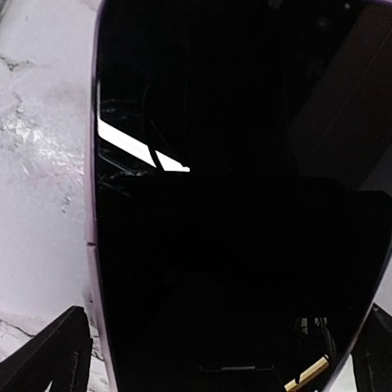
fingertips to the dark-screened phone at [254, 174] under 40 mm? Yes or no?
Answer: No
